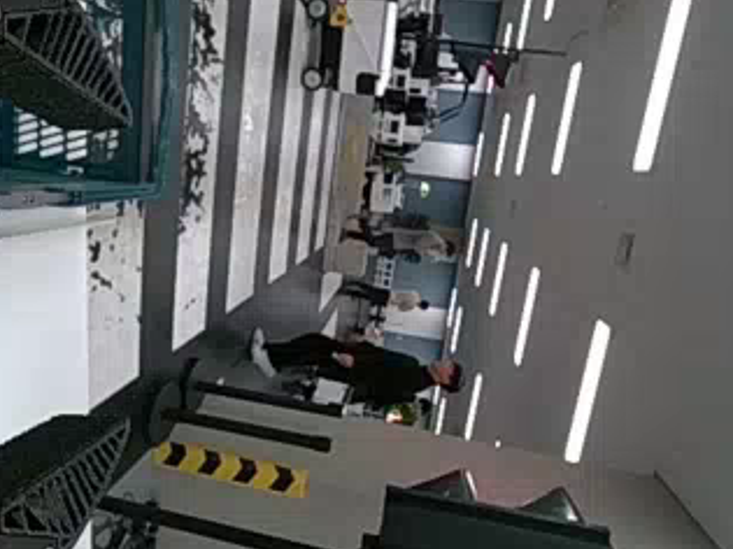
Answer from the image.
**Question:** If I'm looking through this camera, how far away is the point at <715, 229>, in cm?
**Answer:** 287 cm

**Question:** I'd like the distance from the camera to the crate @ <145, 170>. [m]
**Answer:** 0.41 m

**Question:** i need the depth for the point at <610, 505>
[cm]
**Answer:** 268 cm

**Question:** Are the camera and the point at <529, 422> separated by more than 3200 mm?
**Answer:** Yes

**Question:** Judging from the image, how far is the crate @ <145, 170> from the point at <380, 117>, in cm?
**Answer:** 904 cm

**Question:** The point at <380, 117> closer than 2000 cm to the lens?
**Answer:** Yes

